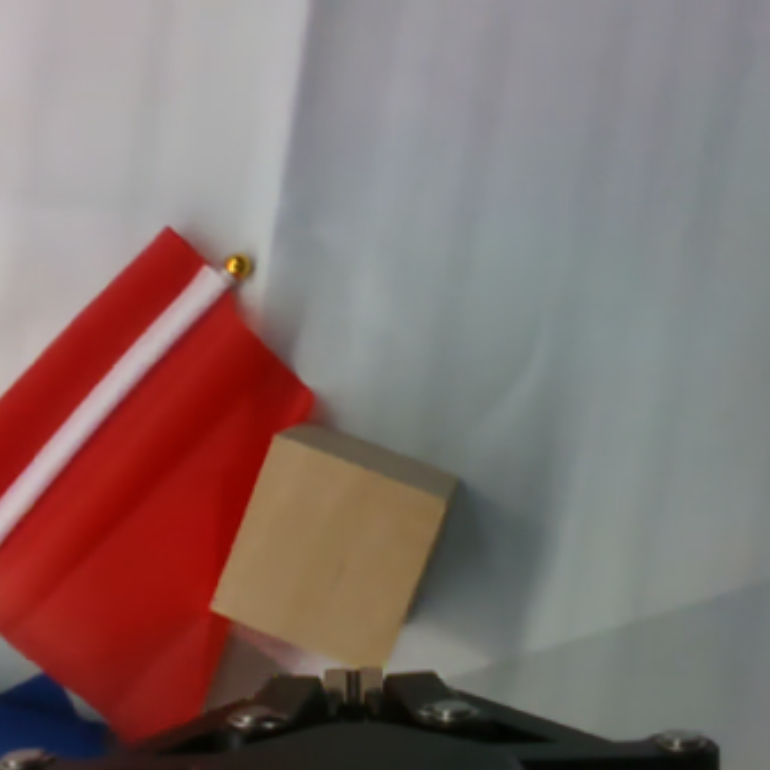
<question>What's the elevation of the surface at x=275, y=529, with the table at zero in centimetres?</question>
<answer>5.8 cm.</answer>
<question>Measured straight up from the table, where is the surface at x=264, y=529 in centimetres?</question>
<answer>5.8 cm.</answer>
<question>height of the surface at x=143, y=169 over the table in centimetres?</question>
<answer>0.0 cm.</answer>
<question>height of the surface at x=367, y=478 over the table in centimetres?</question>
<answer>5.8 cm.</answer>
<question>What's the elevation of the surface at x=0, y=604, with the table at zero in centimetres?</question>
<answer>1.6 cm.</answer>
